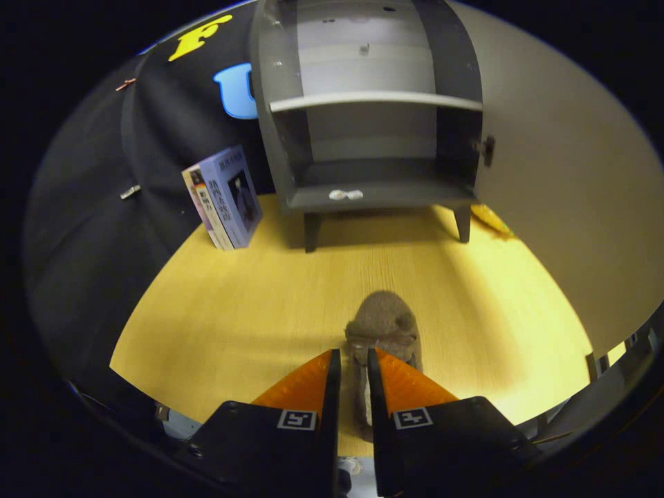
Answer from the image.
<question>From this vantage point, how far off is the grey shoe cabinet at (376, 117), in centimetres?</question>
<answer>50 centimetres</answer>
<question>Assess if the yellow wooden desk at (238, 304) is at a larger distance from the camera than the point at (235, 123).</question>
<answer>nope</answer>
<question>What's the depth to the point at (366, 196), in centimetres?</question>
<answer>38 centimetres</answer>
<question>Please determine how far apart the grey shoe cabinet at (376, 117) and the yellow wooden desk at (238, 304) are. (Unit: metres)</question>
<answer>0.60 metres</answer>
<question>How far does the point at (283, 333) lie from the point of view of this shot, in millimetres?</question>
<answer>316 millimetres</answer>
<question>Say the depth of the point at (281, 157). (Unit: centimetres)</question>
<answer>34 centimetres</answer>
